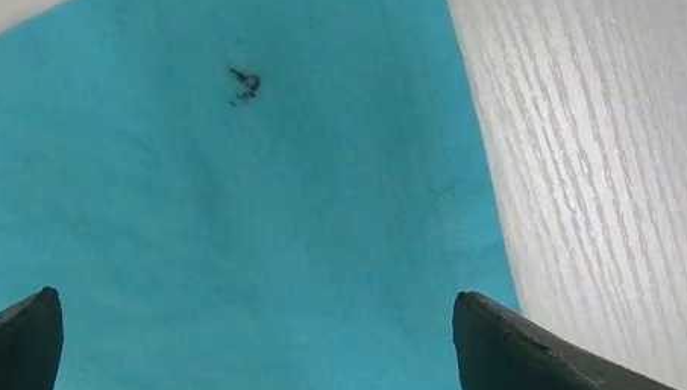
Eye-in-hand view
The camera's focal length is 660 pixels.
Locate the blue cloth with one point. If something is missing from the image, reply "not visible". (205,243)
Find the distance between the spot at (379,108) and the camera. About 20.9cm
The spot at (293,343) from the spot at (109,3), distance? About 13.0cm
